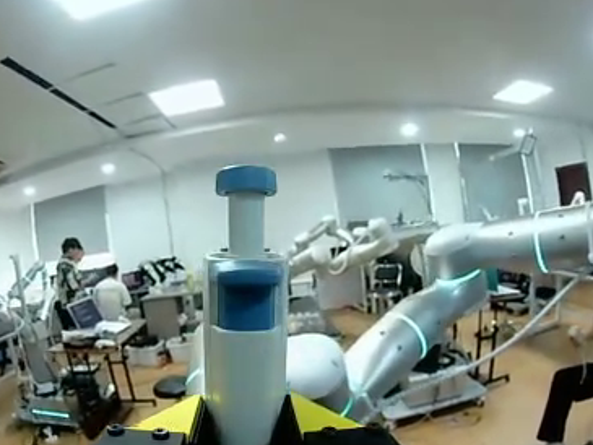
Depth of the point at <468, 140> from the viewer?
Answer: ~5.53 m
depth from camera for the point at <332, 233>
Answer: ~2.70 m
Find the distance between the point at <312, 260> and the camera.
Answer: ~1.74 m
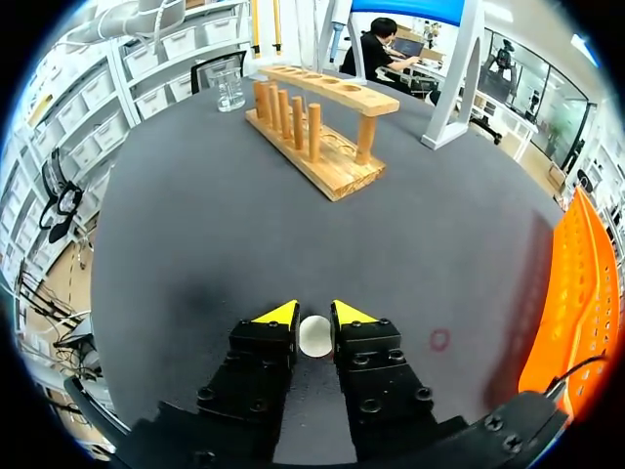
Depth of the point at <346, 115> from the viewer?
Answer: ~0.30 m
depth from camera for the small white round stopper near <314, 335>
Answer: ~0.09 m
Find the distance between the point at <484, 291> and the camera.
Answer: ~0.13 m
